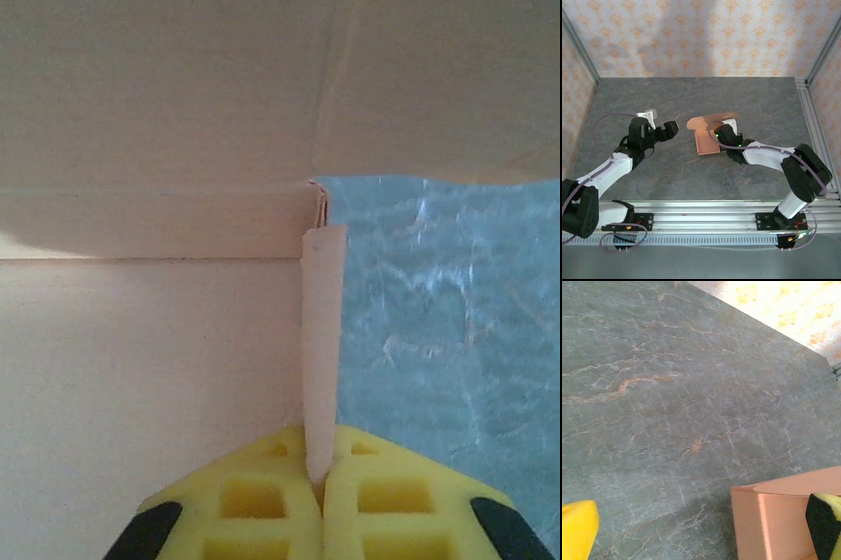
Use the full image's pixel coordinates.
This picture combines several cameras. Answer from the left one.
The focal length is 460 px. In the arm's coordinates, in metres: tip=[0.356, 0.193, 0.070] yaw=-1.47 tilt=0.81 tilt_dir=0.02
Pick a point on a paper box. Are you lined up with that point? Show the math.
Paper box: at (118, 350)
Where the gripper would land if lowered vertically: (306, 447)
Error right in the picture ~ -0.062 m
Error up in the picture ~ 0.029 m
Picture right, in the arm's axes = (cos(yaw), sin(yaw)) = (cos(-1.47), sin(-1.47)) = (0.101, -0.995)
Picture up, in the arm's axes = (-sin(yaw), cos(yaw)) = (0.995, 0.101)
Move = error right * picture right + error up * picture up = -0.062 * (0.101, -0.995) + 0.029 * (0.995, 0.101) = (0.023, 0.065) m
New position = tip + move = (0.356, 0.193) + (0.023, 0.065) = (0.379, 0.258) m
Length of the move = sqrt(0.023**2 + 0.065**2) = 0.069 m
Lined up (within 0.02 m)? 0.069 >= 0.02, so no
